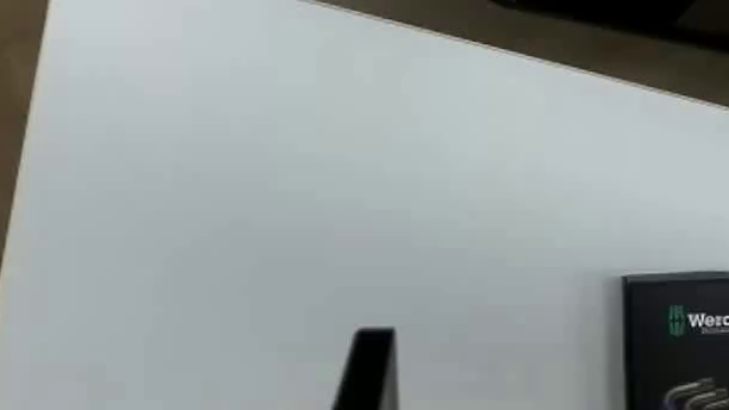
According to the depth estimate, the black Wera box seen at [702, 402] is fifty-five centimetres from the camera.
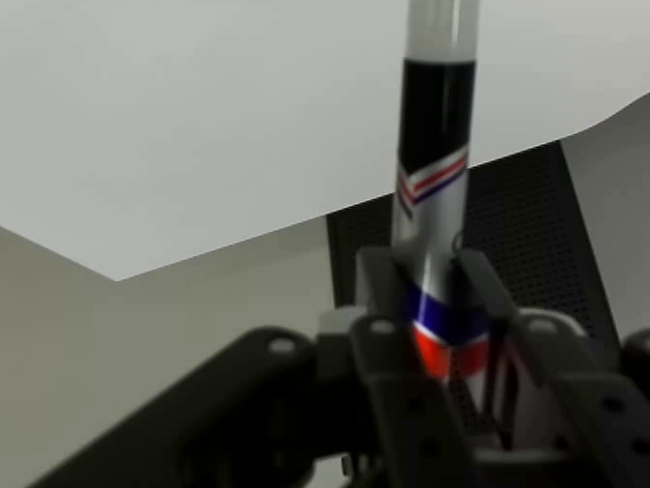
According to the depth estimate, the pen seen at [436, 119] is fifteen centimetres from the camera.
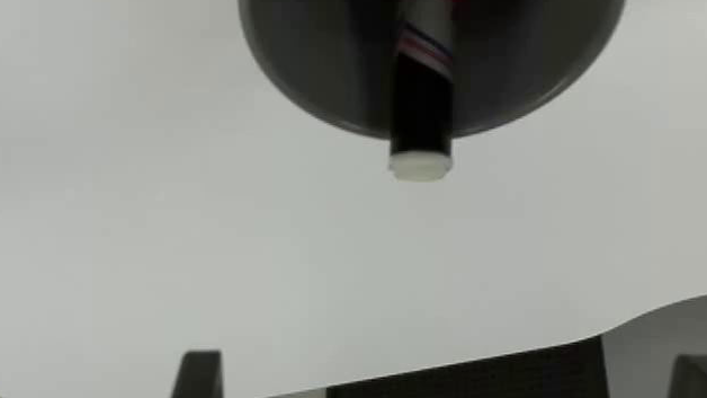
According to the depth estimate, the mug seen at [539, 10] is twenty-one centimetres from the camera.
